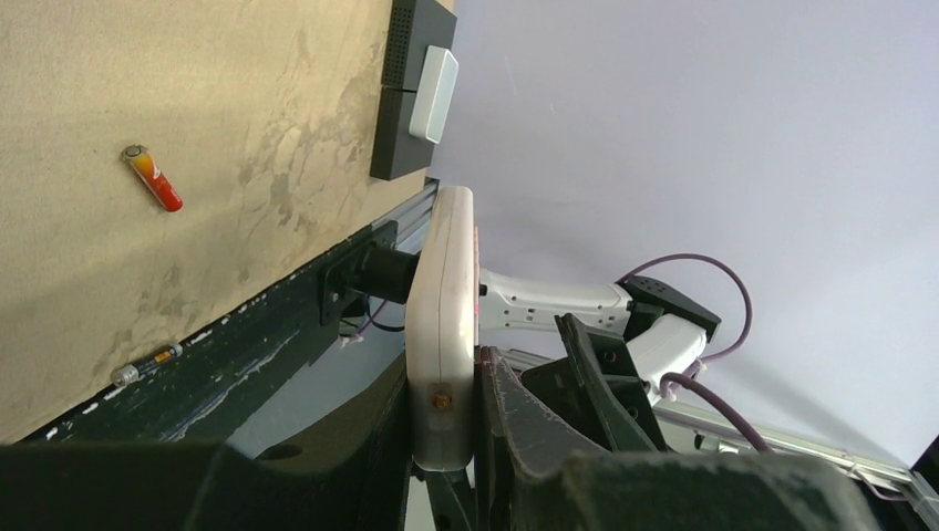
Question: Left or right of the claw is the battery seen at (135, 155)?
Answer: left

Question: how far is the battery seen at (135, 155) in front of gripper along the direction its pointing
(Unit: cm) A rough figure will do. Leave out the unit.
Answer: 12

